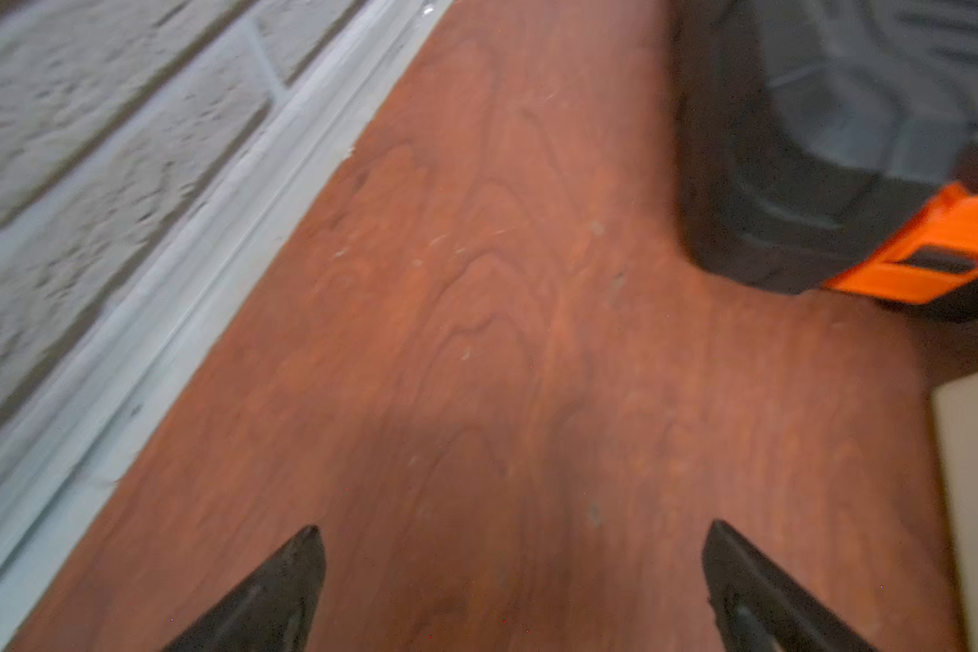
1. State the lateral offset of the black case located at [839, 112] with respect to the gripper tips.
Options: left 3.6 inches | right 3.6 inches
right 3.6 inches
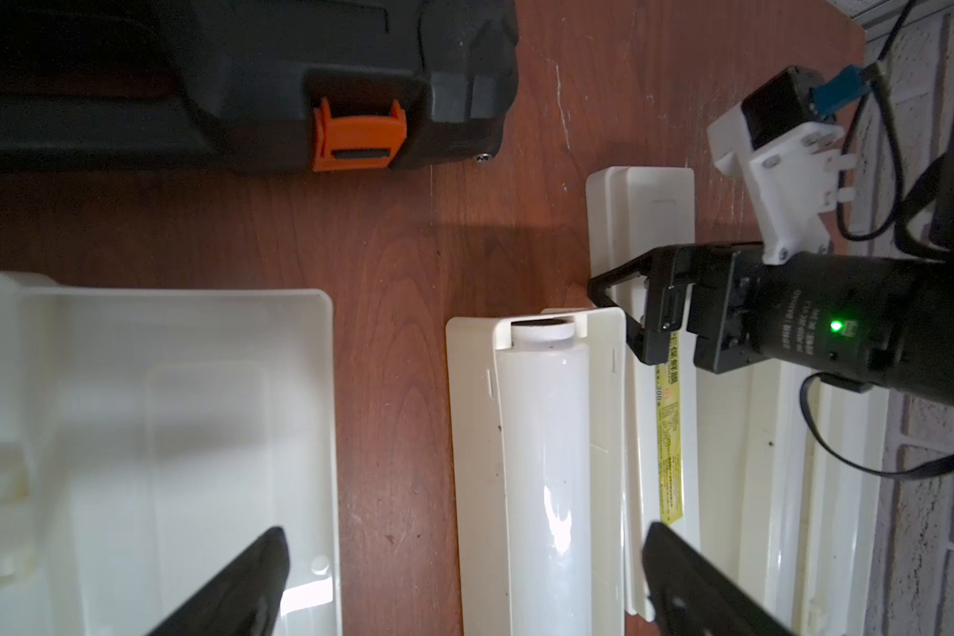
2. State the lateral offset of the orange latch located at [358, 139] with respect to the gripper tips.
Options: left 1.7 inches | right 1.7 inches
left 1.7 inches
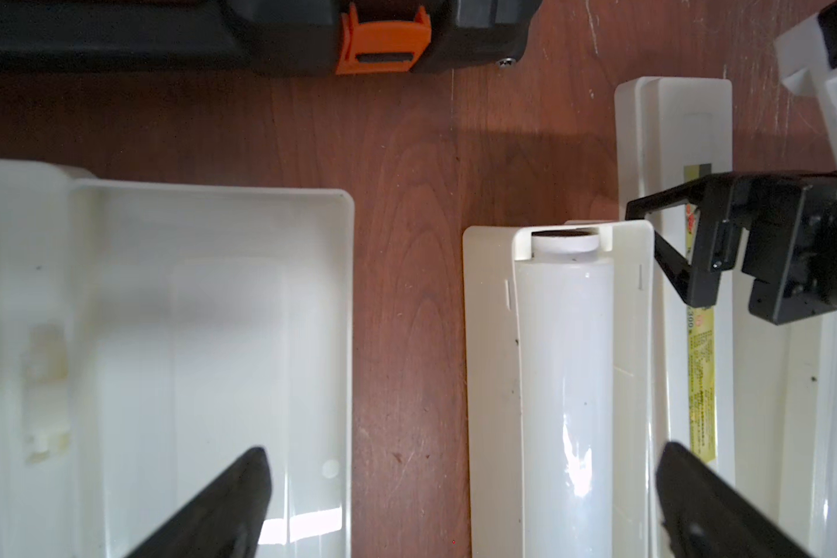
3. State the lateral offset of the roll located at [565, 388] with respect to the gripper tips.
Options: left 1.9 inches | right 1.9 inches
right 1.9 inches
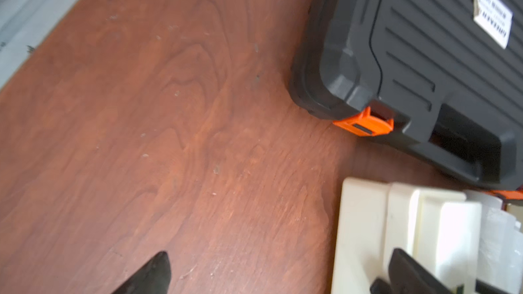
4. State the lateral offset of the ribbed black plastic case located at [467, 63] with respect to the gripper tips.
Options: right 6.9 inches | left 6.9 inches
right 6.9 inches
